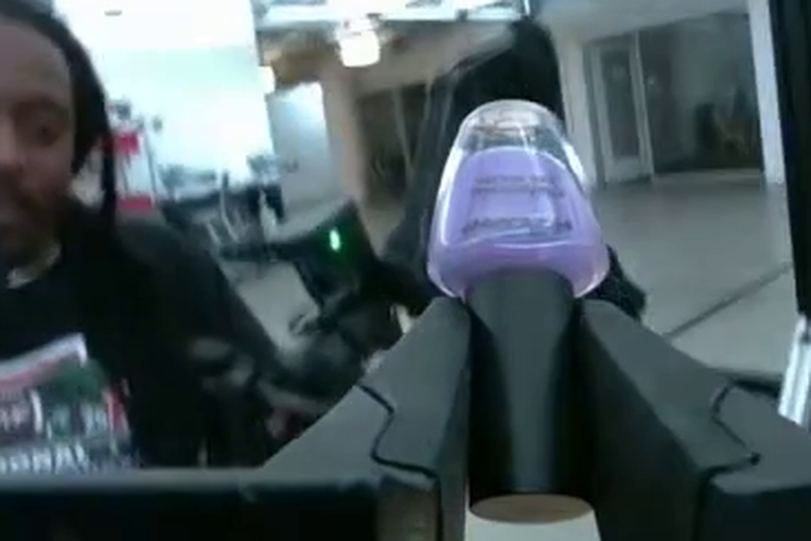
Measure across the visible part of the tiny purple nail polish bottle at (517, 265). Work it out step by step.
Real size ≈ 6.2 cm
Endpoints: (497, 520), (531, 102)
Apparent size = √((531 − 497)² + (520 − 102)²) = 419 px
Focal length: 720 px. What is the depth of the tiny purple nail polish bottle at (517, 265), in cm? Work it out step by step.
Distance = focal length × real size ÷ apparent size = 720 × 6.2 ÷ 419 = 10.7 cm
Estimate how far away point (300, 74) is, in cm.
485.4
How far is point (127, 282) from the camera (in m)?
0.587
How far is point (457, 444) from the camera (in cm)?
7.2
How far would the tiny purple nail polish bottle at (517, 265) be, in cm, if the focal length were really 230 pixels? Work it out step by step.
Distance = focal length × real size ÷ apparent size = 230 × 6.2 ÷ 419 = 3.4 cm
